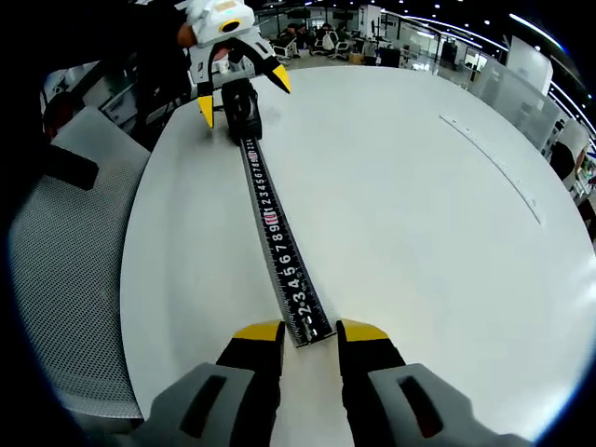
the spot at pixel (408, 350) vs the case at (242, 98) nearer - the spot at pixel (408, 350)
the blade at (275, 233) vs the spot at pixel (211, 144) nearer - the blade at (275, 233)
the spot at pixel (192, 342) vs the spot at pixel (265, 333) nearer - the spot at pixel (265, 333)
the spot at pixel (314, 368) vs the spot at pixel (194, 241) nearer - the spot at pixel (314, 368)
